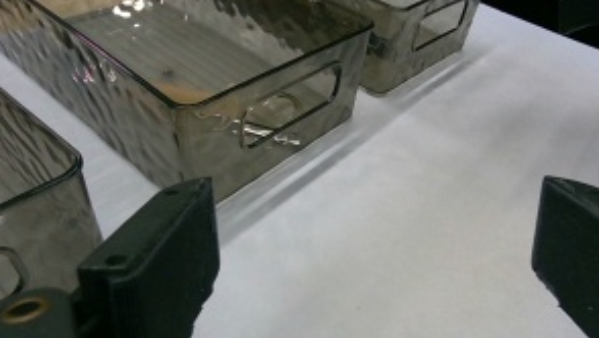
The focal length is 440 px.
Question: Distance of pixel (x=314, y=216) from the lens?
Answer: 263 millimeters.

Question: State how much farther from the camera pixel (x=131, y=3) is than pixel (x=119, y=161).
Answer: 152 millimeters.

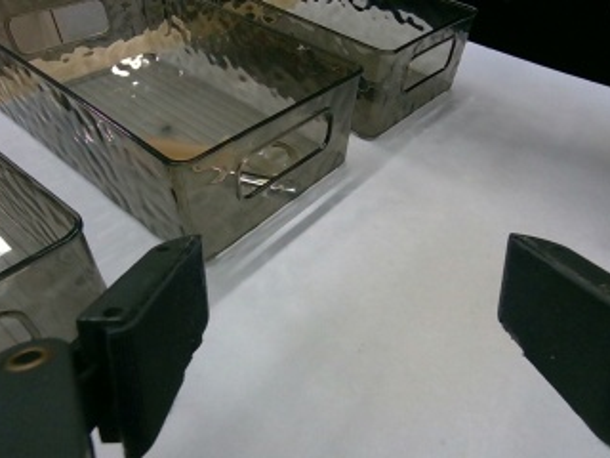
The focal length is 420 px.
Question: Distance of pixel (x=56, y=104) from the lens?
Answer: 251 millimeters.

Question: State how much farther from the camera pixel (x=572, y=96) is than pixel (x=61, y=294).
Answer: 262 millimeters.

